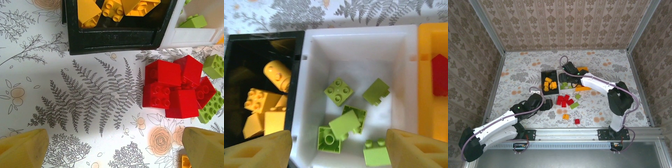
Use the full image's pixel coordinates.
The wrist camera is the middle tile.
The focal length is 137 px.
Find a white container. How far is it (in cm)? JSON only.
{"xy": [358, 33], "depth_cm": 14.5}
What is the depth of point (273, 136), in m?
0.080
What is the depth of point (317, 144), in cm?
18.7
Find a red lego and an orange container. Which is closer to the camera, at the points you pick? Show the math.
Red lego: at (439, 75), depth ≈ 15.7 cm
Orange container: at (430, 105), depth ≈ 11.7 cm
Depths: 11.7 < 15.7
Closer to the camera: orange container
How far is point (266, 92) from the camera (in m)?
0.205
